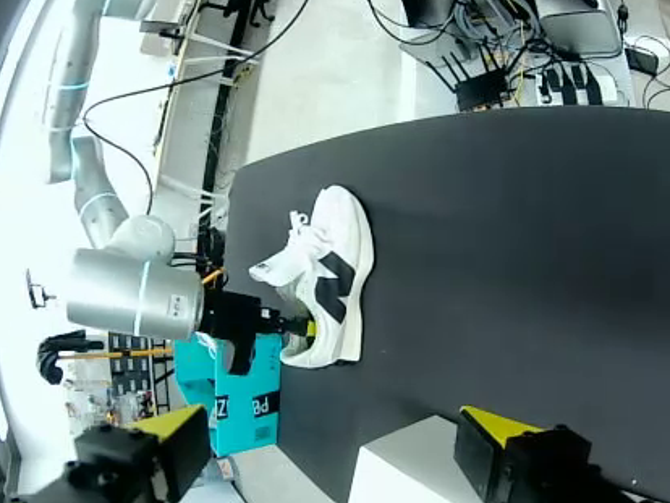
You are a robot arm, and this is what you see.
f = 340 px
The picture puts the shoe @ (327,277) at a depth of 0.5 m.
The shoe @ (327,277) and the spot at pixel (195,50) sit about 3.7 m from each other.
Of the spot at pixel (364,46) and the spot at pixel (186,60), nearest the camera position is the spot at pixel (364,46).
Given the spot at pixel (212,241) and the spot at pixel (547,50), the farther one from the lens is the spot at pixel (212,241).
